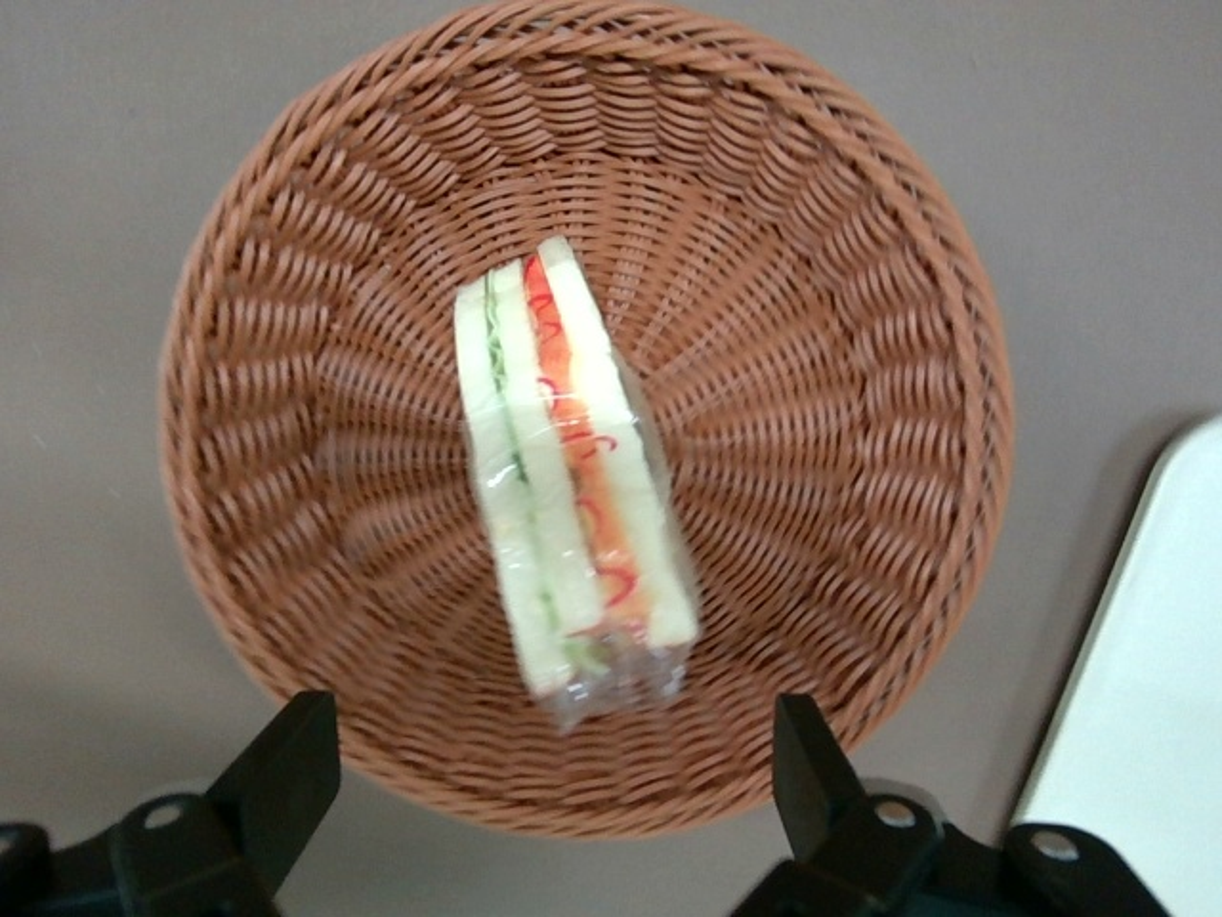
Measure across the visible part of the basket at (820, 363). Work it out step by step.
Actual size: about 28.8 cm
Edges: (224, 631), (946, 201)
Size in pixels = sqrt((946 - 224)^2 + (631 - 201)^2) = 840 px
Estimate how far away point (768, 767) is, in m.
0.279
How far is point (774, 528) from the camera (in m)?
0.300
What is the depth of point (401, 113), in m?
0.238
